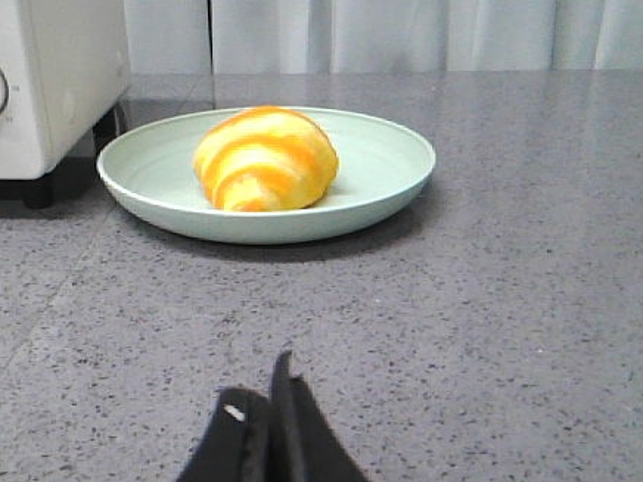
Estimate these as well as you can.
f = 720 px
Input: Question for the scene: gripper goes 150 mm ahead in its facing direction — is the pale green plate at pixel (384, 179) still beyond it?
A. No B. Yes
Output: B. Yes
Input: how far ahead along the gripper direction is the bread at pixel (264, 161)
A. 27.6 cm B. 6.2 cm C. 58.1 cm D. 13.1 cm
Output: A. 27.6 cm
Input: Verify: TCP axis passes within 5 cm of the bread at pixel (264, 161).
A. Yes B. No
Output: A. Yes
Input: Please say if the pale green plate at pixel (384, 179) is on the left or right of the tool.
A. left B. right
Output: B. right
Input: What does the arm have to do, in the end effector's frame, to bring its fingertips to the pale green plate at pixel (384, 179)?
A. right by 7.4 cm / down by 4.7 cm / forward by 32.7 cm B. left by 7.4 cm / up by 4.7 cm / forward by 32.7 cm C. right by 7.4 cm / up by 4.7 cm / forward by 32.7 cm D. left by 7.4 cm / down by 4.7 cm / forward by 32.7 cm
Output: A. right by 7.4 cm / down by 4.7 cm / forward by 32.7 cm
